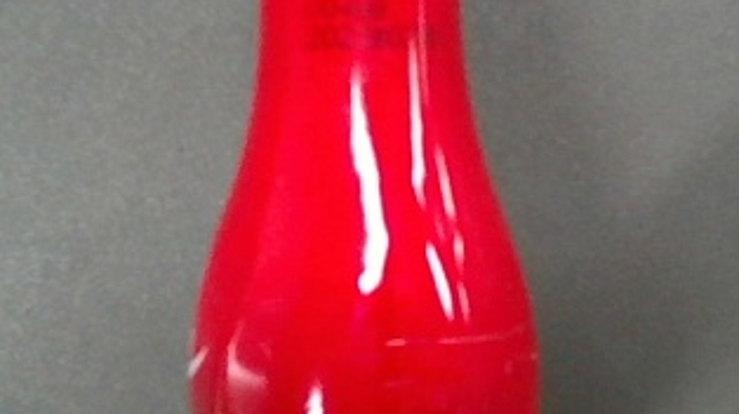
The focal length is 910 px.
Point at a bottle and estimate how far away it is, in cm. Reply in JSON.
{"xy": [373, 375], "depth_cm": 10.6}
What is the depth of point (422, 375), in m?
0.108
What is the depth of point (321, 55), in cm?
10.9
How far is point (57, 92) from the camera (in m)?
0.148
